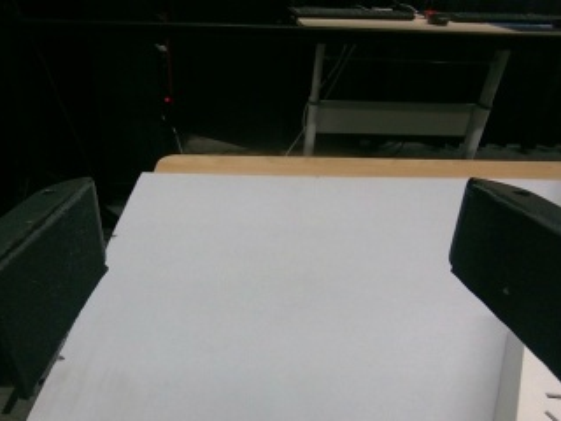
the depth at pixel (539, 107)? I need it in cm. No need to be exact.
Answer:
224 cm
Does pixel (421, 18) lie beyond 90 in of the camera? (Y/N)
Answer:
N
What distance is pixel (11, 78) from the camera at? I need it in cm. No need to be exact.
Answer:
101 cm
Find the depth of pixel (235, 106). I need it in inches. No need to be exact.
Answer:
77 in
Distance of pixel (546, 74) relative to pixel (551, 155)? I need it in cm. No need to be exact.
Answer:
45 cm
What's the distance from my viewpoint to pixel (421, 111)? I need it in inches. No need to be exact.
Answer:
72 in
